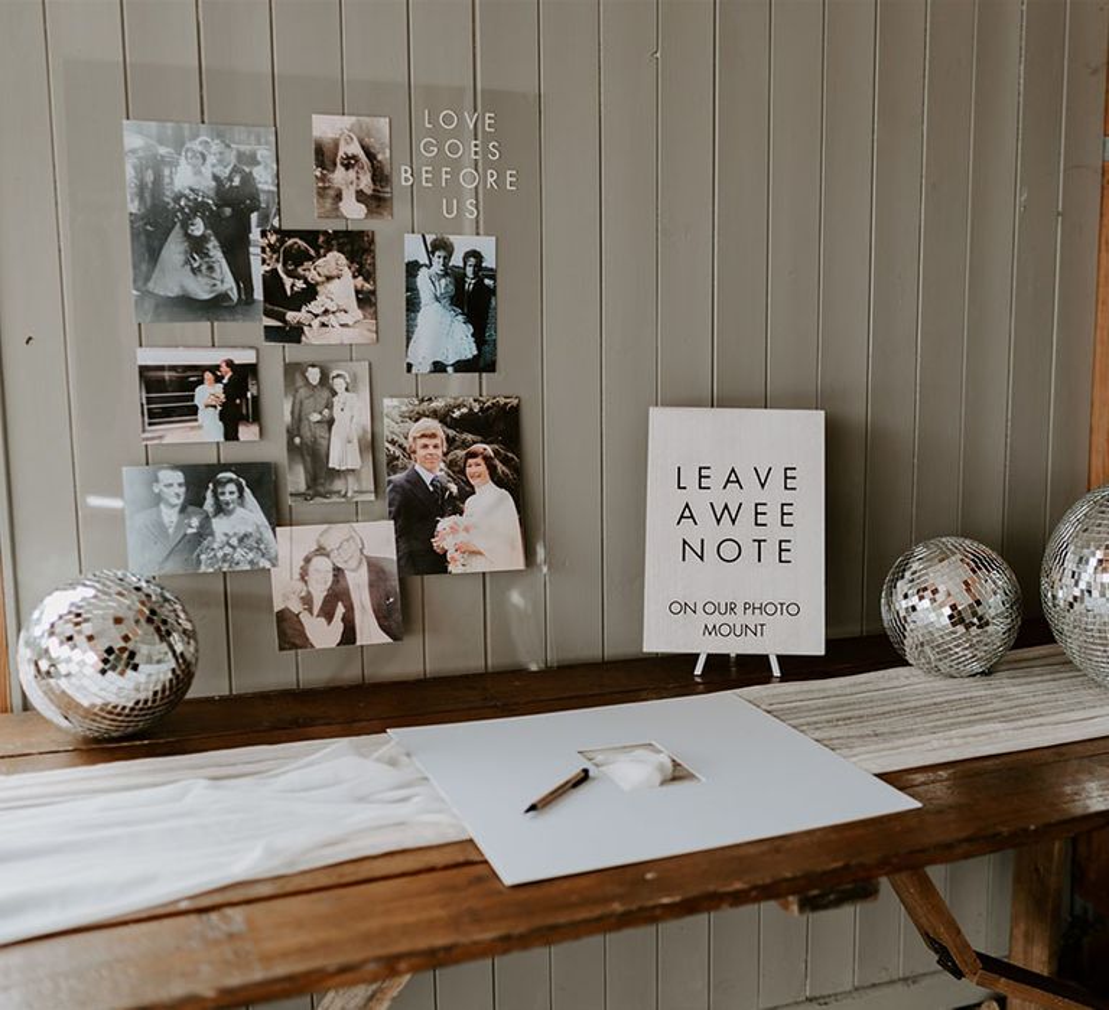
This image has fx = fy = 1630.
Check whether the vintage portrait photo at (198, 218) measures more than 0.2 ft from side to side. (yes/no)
yes
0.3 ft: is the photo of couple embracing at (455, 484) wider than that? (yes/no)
yes
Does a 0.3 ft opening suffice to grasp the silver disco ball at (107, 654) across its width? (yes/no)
no
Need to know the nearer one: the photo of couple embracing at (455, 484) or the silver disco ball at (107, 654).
the silver disco ball
